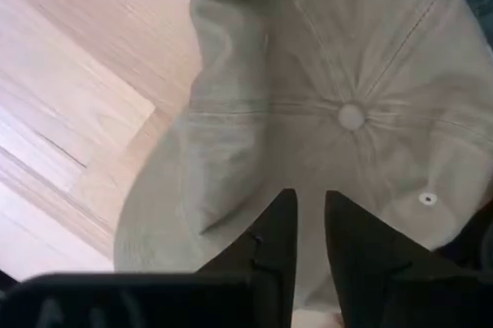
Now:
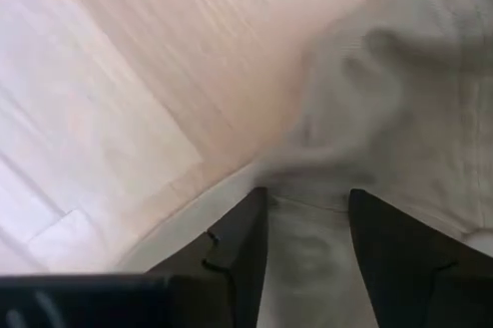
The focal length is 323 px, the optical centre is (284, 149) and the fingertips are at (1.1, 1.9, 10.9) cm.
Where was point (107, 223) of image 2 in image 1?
[112, 167]
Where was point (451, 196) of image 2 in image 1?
[318, 87]
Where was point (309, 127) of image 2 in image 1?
[205, 59]
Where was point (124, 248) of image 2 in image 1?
[126, 182]
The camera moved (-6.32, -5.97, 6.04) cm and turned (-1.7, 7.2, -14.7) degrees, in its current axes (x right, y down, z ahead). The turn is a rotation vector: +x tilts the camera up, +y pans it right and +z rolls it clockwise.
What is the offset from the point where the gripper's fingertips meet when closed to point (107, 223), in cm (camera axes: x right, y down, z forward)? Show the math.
In image 1: (112, 167)
Lens distortion: small
Without the rotation = (112, 167) rotated by (1.7, -7.2, 14.7) degrees = (59, 105)
Disparity in y = 105 - 223 = -118 px
Pixels from centre = 105 - 149 = -44 px
Depth = (focal length * move down - pixels from centre * move ahead) / disparity = (323 * (-5.97) - (-44) * 6.04) / (-118) = (-1928.31 - (-265.76)) / (-118) = -1662.55 / (-118) = 14.1 cm
Right of the camera = (x - centre x) * depth / focal length = (107 - 284) * 14.1 / 323 = -7.7 cm
Down from the camera = (y - centre y) * depth / focal length = (223 - 149) * 14.1 / 323 = 3.2 cm
Offset = (right, down, depth) - fingertips = (-7.7, 3.2, 14.1) - (1.1, 1.9, 10.9) = (-8.8, 1.3, 3.2) cm
Would the fingertips close on that exact spot? no
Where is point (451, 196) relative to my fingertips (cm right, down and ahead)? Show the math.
In image 1: (318, 87)
Lens distortion: small
Without the rotation = (318, 87) rotated by (1.7, -7.2, 14.7) degrees = (294, 83)
Disparity in x = 294 - 451 = -157 px
Pixels from centre = 294 - 284 = 10 px
Depth = (focal length * move right - pixels from centre * move ahead) / disparity = (323 * (-6.32) - 10 * 6.04) / (-157) = (-2041.36 - 60.4) / (-157) = -2101.76 / (-157) = 13.4 cm
Right of the camera = (x - centre x) * depth / focal length = (451 - 284) * 13.4 / 323 = 6.9 cm
Down from the camera = (y - centre y) * depth / focal length = (196 - 149) * 13.4 / 323 = 1.9 cm
Offset = (right, down, depth) - fingertips = (6.9, 1.9, 13.4) - (1.1, 1.9, 10.9) = (5.8, 0.0, 2.5) cm
Would the fingertips close on that exact spot? no
